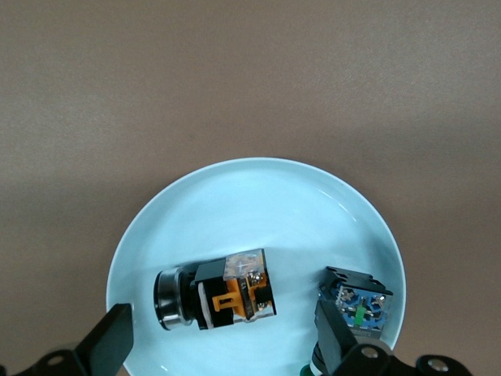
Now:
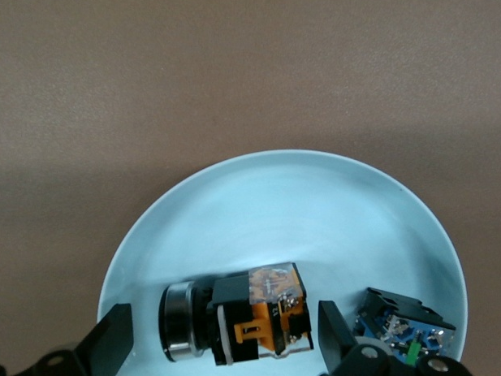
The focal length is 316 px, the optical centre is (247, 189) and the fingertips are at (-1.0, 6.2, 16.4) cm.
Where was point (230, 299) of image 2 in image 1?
[208, 277]
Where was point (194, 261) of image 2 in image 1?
[182, 250]
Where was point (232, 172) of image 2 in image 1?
[208, 177]
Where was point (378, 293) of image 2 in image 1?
[334, 270]
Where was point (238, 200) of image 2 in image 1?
[215, 200]
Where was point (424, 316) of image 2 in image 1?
[369, 286]
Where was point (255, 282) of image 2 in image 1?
[230, 264]
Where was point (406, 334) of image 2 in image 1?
[353, 300]
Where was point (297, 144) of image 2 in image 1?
[259, 152]
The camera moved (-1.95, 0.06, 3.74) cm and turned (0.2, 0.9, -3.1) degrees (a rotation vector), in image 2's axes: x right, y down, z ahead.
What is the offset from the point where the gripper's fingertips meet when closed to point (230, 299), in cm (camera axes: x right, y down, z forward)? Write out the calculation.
Match in image 1: (208, 277)
Lens distortion: small
Corrected for the turn = (208, 277) rotated by (-0.2, -0.9, 3.1) degrees = (198, 276)
Parallax in x = 198 - 230 = -32 px
Pixels from centre = 198 - 247 = -49 px
Depth = (focal length × move right - pixels from centre × move ahead) / parallax = (316 × (-1.95) - (-49) × 3.74) / (-32) = (-616.2 - (-183.26)) / (-32) = -432.94 / (-32) = 13.5 cm
Right of the camera = (x - centre x) × depth / focal length = (230 - 247) × 13.5 / 316 = -0.7 cm
Down from the camera = (y - centre y) × depth / focal length = (299 - 189) × 13.5 / 316 = 4.7 cm
Offset = (right, down, depth) - fingertips = (-0.7, 4.7, 13.5) - (-1.0, 6.2, 16.4) = (0.3, -1.5, -2.9) cm
Between the fingers? maybe
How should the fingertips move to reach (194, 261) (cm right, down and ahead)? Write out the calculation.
Match in image 1: (182, 250)
Lens distortion: small
Corrected for the turn = (182, 250) rotated by (-0.2, -0.9, 3.1) degrees = (174, 248)
Parallax in x = 174 - 194 = -20 px
Pixels from centre = 174 - 247 = -73 px
Depth = (focal length × move right - pixels from centre × move ahead) / parallax = (316 × (-1.95) - (-73) × 3.74) / (-20) = (-616.2 - (-273.02)) / (-20) = -343.18 / (-20) = 17.2 cm
Right of the camera = (x - centre x) × depth / focal length = (194 - 247) × 17.2 / 316 = -2.9 cm
Down from the camera = (y - centre y) × depth / focal length = (261 - 189) × 17.2 / 316 = 3.9 cm
Offset = (right, down, depth) - fingertips = (-2.9, 3.9, 17.2) - (-1.0, 6.2, 16.4) = (-1.9, -2.3, 0.8) cm
Between the fingers? no
